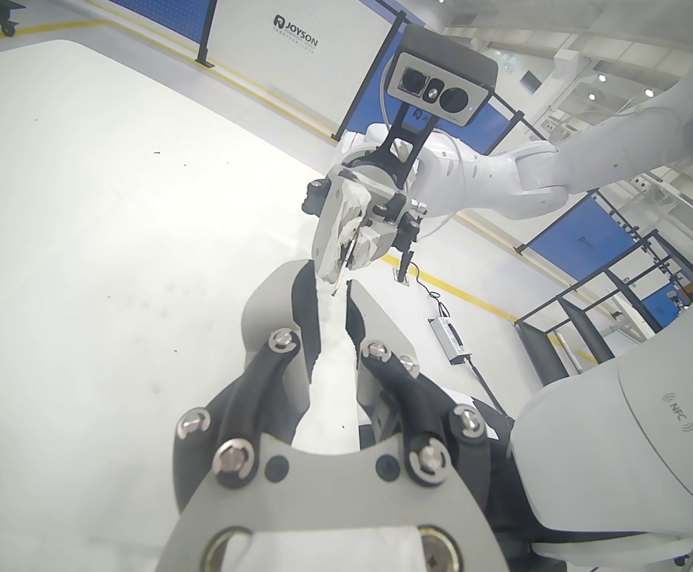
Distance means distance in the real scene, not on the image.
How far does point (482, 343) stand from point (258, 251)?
6.117ft

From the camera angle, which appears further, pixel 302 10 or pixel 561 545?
pixel 302 10

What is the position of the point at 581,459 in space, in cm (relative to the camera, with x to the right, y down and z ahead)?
(29.5, 21.8, 31.6)

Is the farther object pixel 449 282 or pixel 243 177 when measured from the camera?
pixel 449 282

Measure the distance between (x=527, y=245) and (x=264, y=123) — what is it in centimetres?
381.1

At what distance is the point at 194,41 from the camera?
232.1 cm

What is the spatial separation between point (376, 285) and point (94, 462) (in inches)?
60.26

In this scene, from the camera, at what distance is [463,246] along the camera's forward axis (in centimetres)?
285.7

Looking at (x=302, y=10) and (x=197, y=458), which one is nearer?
(x=197, y=458)

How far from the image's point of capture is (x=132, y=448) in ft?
0.554

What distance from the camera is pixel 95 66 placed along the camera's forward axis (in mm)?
405

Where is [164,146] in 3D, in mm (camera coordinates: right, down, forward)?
(-269, -206, 375)

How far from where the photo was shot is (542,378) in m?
1.945

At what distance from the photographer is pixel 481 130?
2.797 meters

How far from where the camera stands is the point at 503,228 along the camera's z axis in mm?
3741

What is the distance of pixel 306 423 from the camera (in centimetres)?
25.1

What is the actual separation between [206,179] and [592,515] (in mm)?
665

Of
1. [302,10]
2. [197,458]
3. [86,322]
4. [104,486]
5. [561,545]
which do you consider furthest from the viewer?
[302,10]

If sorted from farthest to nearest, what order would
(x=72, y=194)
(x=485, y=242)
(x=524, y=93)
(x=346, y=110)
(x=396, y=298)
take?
(x=524, y=93), (x=485, y=242), (x=346, y=110), (x=396, y=298), (x=72, y=194)

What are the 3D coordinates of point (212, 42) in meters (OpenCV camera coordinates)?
(-1.273, -2.307, 2.349)

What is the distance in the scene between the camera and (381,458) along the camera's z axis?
0.216ft

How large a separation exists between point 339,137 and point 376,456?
3.410 meters

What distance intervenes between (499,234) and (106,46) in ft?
15.406
